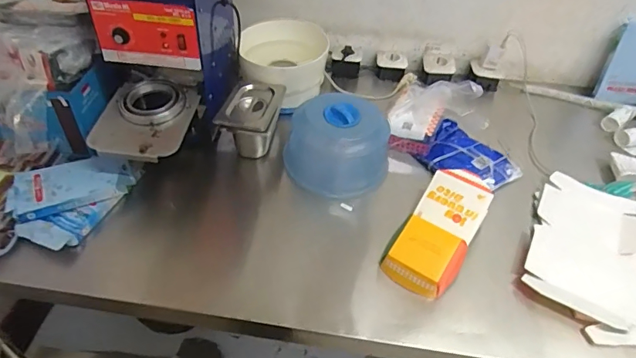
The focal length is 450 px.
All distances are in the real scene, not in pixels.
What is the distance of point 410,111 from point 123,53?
61.6 centimetres

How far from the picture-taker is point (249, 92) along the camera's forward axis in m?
1.001

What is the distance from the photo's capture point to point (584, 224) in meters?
0.882

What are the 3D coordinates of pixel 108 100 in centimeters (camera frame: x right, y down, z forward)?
(-42.9, -16.0, 89.2)

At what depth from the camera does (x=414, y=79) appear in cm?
118.0

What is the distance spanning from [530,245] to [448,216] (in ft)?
0.502

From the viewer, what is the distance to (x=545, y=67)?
3.886 feet

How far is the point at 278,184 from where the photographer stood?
0.946m

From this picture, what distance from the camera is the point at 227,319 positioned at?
720 millimetres

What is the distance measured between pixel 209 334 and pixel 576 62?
4.023 feet

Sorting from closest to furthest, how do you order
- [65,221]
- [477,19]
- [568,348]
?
[568,348] → [65,221] → [477,19]

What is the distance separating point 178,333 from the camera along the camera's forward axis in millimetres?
1279

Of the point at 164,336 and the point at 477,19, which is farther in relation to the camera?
the point at 164,336

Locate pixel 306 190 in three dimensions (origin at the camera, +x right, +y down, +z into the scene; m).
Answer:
(-0.024, 0.023, 0.906)

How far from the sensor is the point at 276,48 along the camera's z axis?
3.704 ft

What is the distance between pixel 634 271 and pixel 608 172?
248mm

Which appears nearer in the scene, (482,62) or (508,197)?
(508,197)

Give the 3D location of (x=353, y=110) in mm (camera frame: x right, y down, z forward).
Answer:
(69, -137, 899)

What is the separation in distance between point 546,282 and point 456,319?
0.173 m

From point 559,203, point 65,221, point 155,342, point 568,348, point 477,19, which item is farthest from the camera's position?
point 155,342

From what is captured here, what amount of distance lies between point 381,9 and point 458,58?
0.242 meters

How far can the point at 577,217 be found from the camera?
2.935 feet

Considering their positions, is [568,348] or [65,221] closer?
[568,348]
